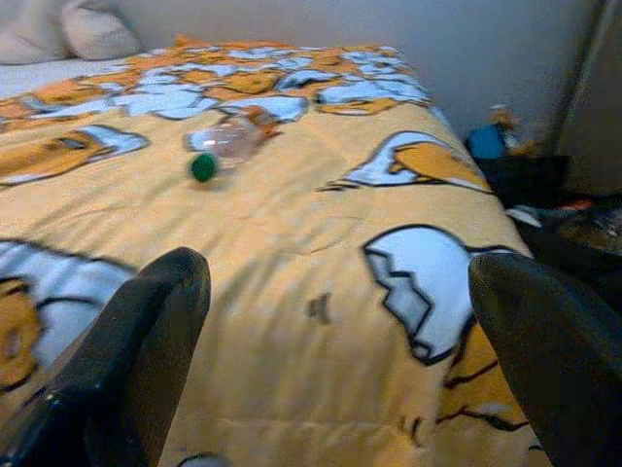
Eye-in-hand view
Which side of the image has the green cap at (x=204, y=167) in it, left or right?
left
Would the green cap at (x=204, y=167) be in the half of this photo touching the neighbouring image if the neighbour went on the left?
yes
